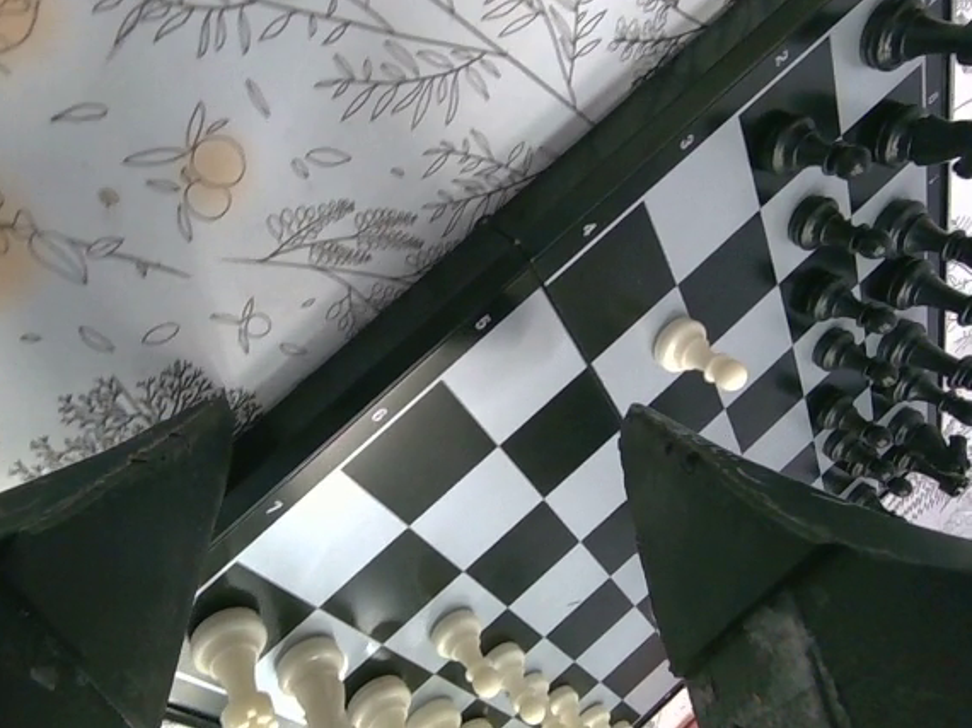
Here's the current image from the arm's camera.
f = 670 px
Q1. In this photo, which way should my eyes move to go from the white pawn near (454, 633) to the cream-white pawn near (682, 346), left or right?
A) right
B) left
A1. A

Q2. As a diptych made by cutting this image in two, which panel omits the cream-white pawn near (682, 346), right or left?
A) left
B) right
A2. A

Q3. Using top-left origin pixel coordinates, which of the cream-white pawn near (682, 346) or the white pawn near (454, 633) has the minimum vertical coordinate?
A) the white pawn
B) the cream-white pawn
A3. B

